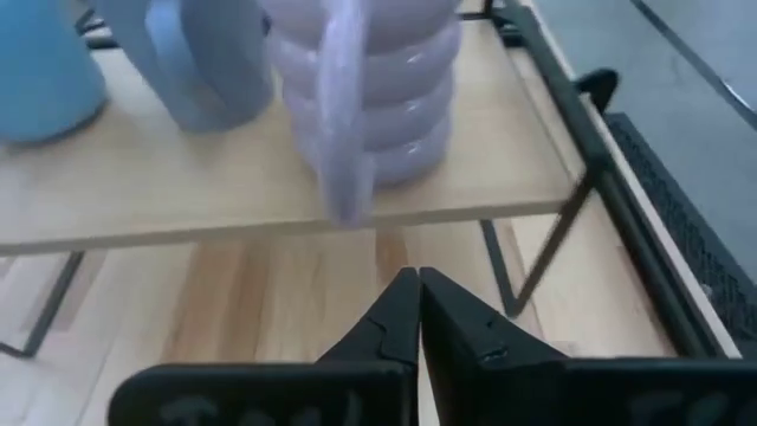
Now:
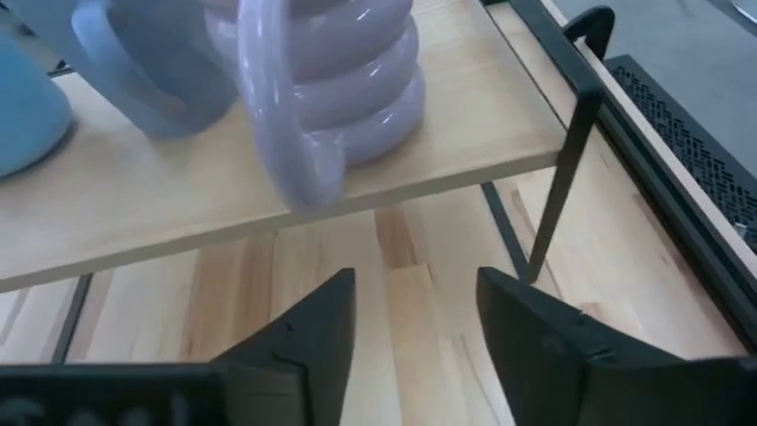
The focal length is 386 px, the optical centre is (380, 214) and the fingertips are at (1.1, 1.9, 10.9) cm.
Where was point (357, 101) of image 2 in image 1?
[394, 132]
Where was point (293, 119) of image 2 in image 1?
[357, 140]
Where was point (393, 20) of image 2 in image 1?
[437, 68]
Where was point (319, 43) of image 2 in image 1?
[373, 78]
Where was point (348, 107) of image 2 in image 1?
[385, 136]
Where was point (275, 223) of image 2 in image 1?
[289, 228]
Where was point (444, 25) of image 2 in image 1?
[471, 66]
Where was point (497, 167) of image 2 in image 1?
[506, 207]
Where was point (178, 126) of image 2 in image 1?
[212, 121]
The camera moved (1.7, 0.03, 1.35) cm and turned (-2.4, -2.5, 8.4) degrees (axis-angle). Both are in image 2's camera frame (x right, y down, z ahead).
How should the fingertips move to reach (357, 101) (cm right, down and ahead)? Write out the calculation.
Match in image 1: (394, 132)
Lens distortion: small
Corrected for the turn = (394, 132) rotated by (2.4, 2.5, -8.4) degrees = (398, 112)
Disparity in x = 398 - 357 = 41 px
Pixels from centre = 398 - 380 = 18 px
Depth = (focal length · move right - pixels from centre · move ahead) / disparity = (386 · 1.7 - 18 · 1.35) / 41 = (656.2 - 24.3) / 41 = 631.9 / 41 = 15.4 cm
Right of the camera = (x - centre x) · depth / focal length = (357 - 380) · 15.4 / 386 = -0.9 cm
Down from the camera = (y - centre y) · depth / focal length = (101 - 214) · 15.4 / 386 = -4.5 cm
From the fingertips = (right, down, depth) - fingertips = (-0.9, -4.5, 15.4) - (1.1, 1.9, 10.9) = (-2.0, -6.4, 4.5) cm
Between the fingers? no
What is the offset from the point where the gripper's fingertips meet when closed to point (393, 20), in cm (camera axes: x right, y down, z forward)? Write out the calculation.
Match in image 1: (437, 68)
Lens distortion: small
Corrected for the turn = (437, 68) rotated by (2.4, 2.5, -8.4) degrees = (432, 40)
Disparity in x = 432 - 393 = 39 px
Pixels from centre = 432 - 380 = 52 px
Depth = (focal length · move right - pixels from centre · move ahead) / disparity = (386 · 1.7 - 52 · 1.35) / 39 = (656.2 - 70.2) / 39 = 586 / 39 = 15.0 cm
Right of the camera = (x - centre x) · depth / focal length = (393 - 380) · 15.0 / 386 = 0.5 cm
Down from the camera = (y - centre y) · depth / focal length = (20 - 214) · 15.0 / 386 = -7.5 cm
From the fingertips = (right, down, depth) - fingertips = (0.5, -7.5, 15.0) - (1.1, 1.9, 10.9) = (-0.6, -9.4, 4.1) cm
Between the fingers? no
